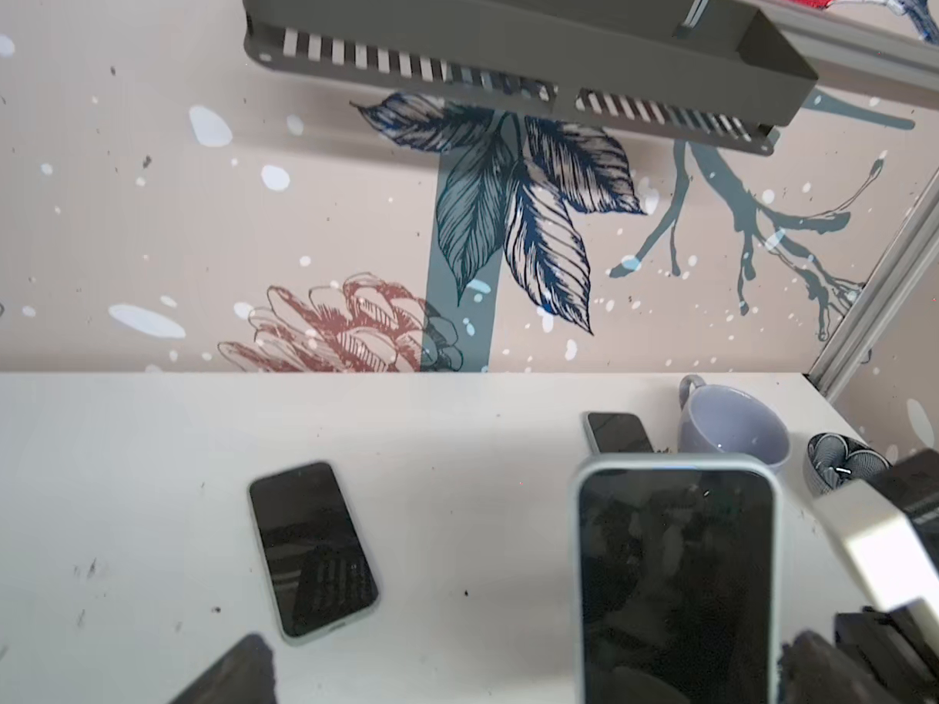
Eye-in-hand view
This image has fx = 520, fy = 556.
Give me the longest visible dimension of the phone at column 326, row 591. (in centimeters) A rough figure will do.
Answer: 14
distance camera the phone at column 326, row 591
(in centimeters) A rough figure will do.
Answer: 40
